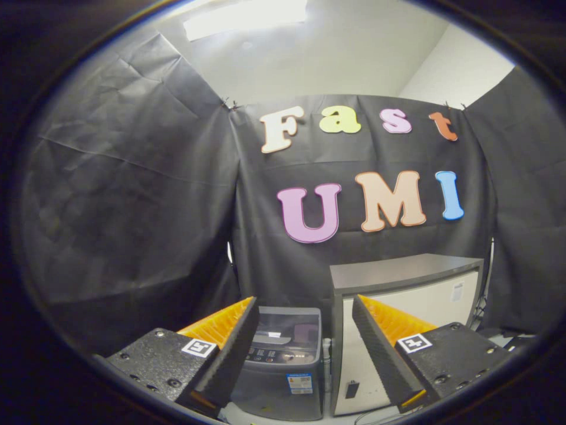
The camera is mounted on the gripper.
What's the distance from my viewpoint to pixel [308, 164]? A rough figure will do.
892 mm
Give me the range from the camera to pixel [396, 331]. A rough figure will do.
74 mm
Please tell me the depth of the small grey top-loading washing machine seen at [286, 360] as seen from the camera. A rough figure will do.
337 mm
distance from camera to pixel [420, 340]? A rough figure will do.
52 mm
